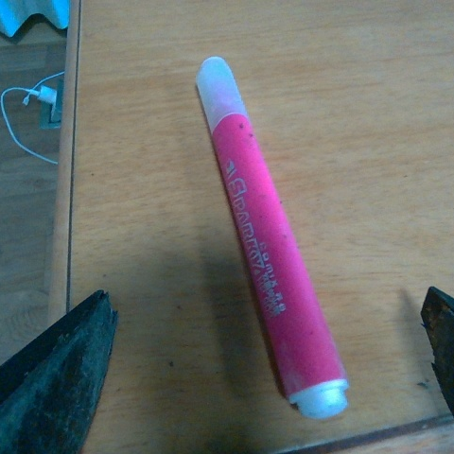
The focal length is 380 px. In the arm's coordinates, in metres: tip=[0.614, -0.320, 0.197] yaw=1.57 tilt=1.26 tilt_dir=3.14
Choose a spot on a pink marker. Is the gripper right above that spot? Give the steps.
Pink marker: at (269, 237)
Going straight down, the gripper lands at: (263, 304)
Gap right in the picture ≈ 0.002 m
Gap up in the picture ≈ 0.019 m
Picture right, in the arm's axes = (cos(yaw), sin(yaw)) = (cos(1.57), sin(1.57)) = (0.001, 1.000)
Picture up, in the arm's axes = (-sin(yaw), cos(yaw)) = (-1.000, 0.001)
Move = gap right × picture right + gap up × picture up = 0.002 × (0.001, 1.000) + 0.019 × (-1.000, 0.001) = (-0.019, 0.002) m
New position = tip + move = (0.614, -0.320) + (-0.019, 0.002) = (0.595, -0.318) m
Distance to move = √((-0.019)² + 0.002²) = 0.019 m
Lined up (within 0.02 m)? 0.019 < 0.02, so yes
